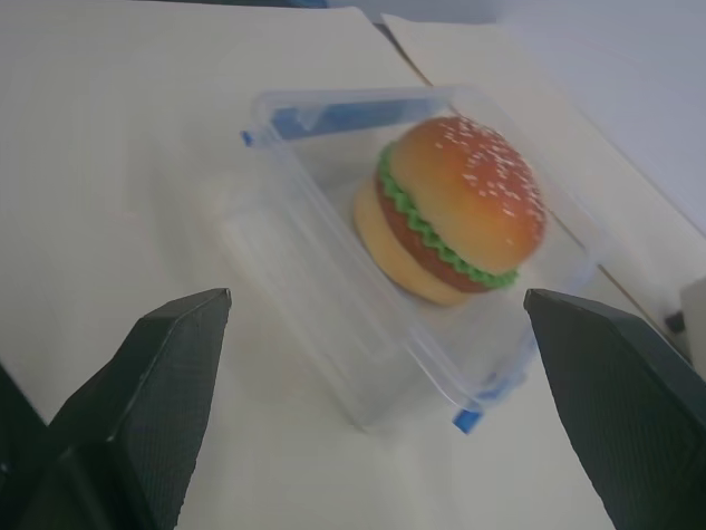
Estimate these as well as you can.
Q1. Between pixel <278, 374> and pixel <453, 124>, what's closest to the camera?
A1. pixel <278, 374>

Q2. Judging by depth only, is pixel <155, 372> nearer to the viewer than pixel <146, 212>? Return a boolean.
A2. True

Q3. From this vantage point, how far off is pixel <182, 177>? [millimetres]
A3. 227

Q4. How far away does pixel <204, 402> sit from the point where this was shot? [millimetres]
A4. 83

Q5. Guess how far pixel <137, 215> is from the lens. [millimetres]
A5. 206

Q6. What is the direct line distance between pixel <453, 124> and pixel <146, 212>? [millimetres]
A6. 162

